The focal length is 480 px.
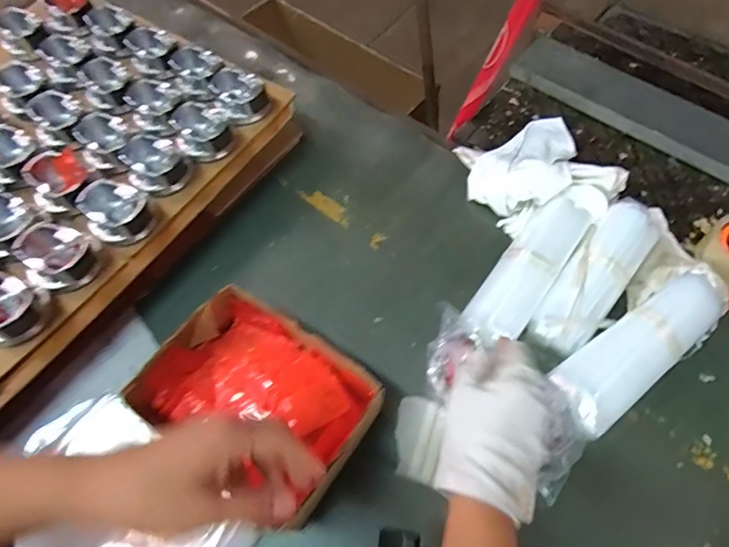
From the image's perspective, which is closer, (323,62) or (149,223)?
(149,223)

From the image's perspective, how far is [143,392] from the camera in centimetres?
47.3

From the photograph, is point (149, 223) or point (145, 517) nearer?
point (145, 517)

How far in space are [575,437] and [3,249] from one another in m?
0.636

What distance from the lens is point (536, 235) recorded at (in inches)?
22.46

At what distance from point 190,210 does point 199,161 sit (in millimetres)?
66

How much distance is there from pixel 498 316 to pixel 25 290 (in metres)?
0.492

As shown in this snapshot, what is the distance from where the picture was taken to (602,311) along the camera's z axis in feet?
1.752

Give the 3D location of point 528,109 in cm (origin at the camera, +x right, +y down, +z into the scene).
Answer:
(25.8, -25.8, 73.6)

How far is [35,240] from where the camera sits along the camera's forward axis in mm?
542

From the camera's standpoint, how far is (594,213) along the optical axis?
0.582 meters

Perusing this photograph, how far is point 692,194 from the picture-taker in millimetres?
646

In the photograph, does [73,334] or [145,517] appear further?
[73,334]

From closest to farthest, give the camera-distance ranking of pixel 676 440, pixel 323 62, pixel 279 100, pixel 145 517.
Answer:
1. pixel 145 517
2. pixel 676 440
3. pixel 279 100
4. pixel 323 62

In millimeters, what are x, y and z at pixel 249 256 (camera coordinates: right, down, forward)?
(-149, -22, 632)

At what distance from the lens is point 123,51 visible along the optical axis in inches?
27.85

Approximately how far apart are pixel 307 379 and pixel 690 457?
410 millimetres

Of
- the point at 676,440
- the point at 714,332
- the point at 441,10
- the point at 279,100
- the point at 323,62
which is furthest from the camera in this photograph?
the point at 441,10

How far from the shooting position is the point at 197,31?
2.831ft

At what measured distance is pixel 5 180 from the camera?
597 mm

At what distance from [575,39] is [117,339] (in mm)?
836

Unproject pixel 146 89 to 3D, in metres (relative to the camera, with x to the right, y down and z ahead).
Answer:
(-0.283, -0.240, 0.640)

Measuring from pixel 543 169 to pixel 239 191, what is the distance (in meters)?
0.406
